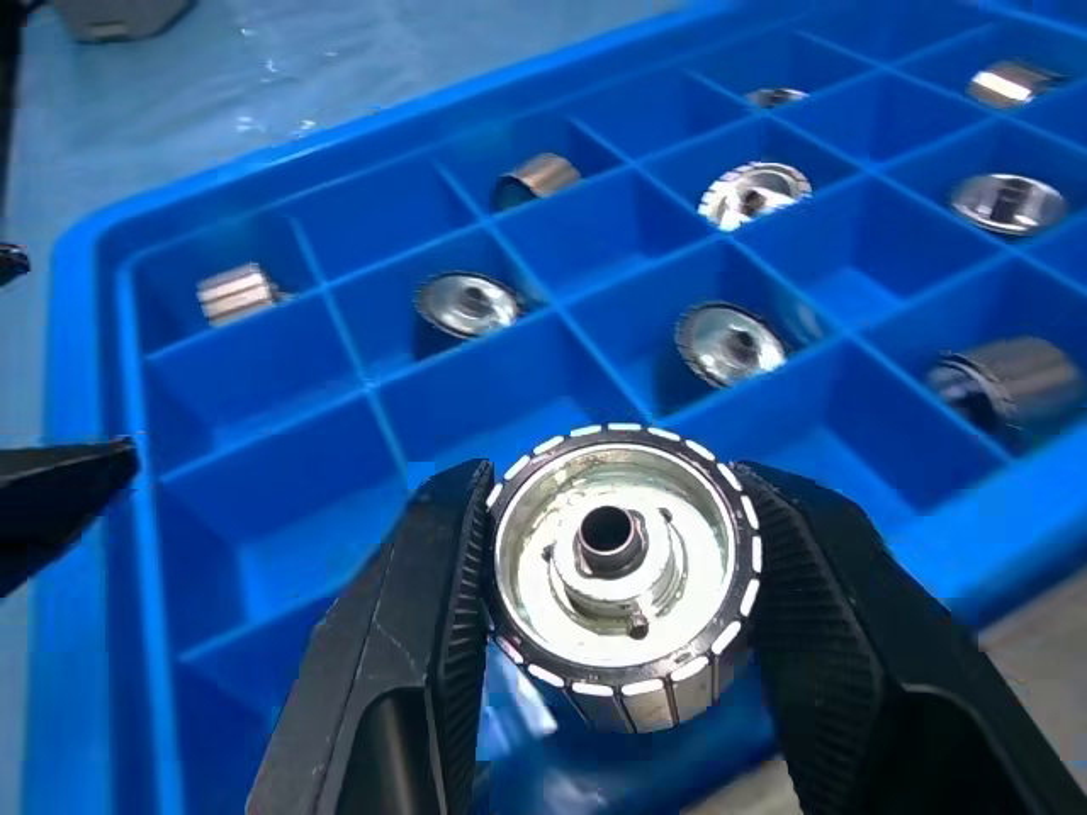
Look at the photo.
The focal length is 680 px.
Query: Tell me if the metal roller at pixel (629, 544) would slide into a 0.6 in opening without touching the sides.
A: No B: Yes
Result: A
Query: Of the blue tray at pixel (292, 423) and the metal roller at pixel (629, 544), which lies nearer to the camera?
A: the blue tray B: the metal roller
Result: B
